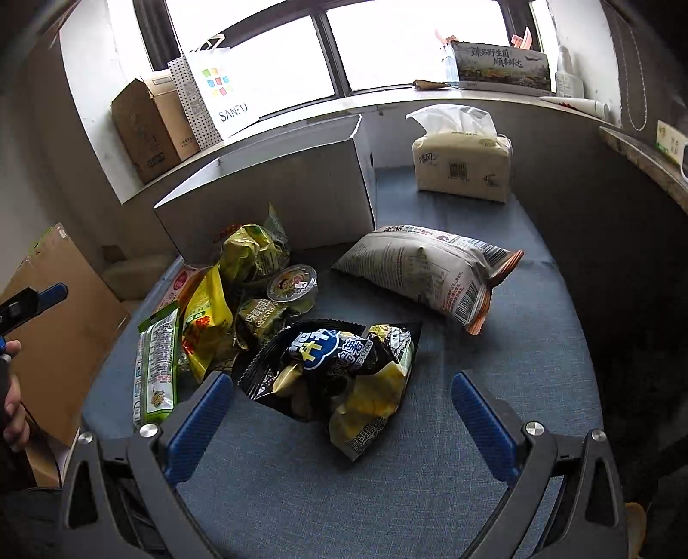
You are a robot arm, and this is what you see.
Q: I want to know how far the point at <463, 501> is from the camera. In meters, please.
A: approximately 0.107 m
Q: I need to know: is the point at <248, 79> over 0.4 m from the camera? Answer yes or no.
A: yes
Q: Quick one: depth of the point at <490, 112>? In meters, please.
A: approximately 0.326 m
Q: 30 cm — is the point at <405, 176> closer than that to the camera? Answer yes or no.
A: no
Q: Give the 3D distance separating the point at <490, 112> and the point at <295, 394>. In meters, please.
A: approximately 0.518 m
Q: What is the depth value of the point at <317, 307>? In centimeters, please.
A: approximately 24.6 cm
